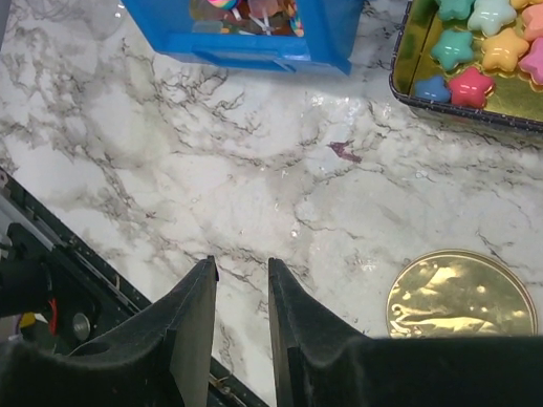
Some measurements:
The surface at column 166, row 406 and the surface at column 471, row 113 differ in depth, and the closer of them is the surface at column 166, row 406.
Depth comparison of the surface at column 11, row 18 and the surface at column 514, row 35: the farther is the surface at column 11, row 18.
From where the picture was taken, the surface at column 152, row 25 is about 0.300 metres away.
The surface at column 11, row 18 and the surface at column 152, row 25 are 0.373 metres apart.
